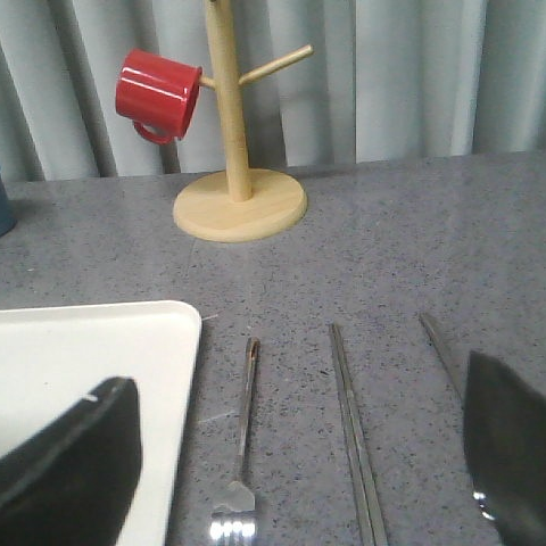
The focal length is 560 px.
Can you see if the plate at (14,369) is left of the fingertips?
yes
So is the fork left of the fingers, or right of them? Answer in a sentence.
The side of the gripper that the fork is on is the left.
how far forward along the tool axis is the fork relative to the finger tips
Give it in centimetres. Answer in a sentence.
Depth-wise, along the approach, the fork lies in front of the fingers by 14.9 centimetres.
For the gripper to line up with the fork, what vertical move in the end effector's frame is needed? Give it in centimetres. Answer in a sentence.
In the gripper's frame, the fork sits relative to its pointing line, up or down, at 18.5 centimetres down.
